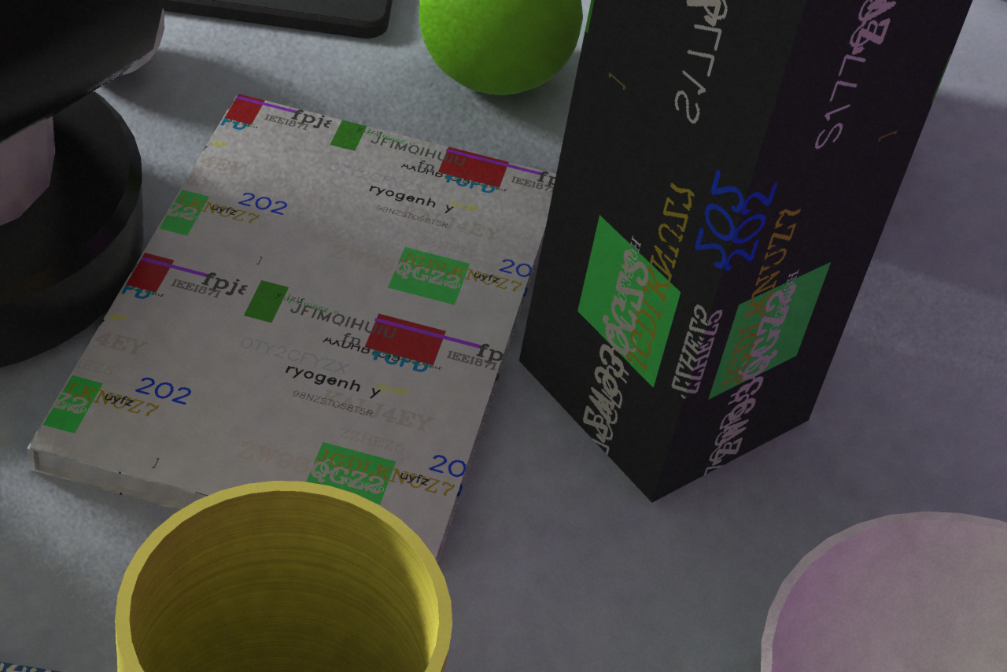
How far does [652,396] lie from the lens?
51.1cm

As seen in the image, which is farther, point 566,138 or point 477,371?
point 477,371

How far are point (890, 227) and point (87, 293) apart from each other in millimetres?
304

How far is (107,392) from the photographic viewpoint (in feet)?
1.713

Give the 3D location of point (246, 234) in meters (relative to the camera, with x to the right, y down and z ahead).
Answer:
(-0.089, -0.035, 0.581)

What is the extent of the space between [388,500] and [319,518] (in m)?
0.110

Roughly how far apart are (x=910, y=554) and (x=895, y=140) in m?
0.121

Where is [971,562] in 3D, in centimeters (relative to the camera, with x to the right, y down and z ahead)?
(13.9, 6.7, 49.7)

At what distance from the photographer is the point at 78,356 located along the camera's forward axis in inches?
21.48

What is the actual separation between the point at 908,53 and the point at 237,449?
0.228 meters

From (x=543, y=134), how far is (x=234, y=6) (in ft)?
0.451

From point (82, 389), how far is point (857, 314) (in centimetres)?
27.5

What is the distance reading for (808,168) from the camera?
0.453 m

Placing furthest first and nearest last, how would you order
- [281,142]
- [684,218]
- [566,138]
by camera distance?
[281,142], [566,138], [684,218]

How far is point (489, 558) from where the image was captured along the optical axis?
510 mm

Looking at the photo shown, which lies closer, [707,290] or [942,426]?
[707,290]

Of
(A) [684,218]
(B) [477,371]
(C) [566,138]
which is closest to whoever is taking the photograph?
(A) [684,218]

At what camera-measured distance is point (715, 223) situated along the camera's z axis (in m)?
0.457

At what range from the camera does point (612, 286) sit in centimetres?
50.8

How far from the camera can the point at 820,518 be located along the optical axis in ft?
1.769

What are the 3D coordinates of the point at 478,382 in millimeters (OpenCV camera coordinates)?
(-8, 15, 546)

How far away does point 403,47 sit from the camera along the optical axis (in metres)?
0.687
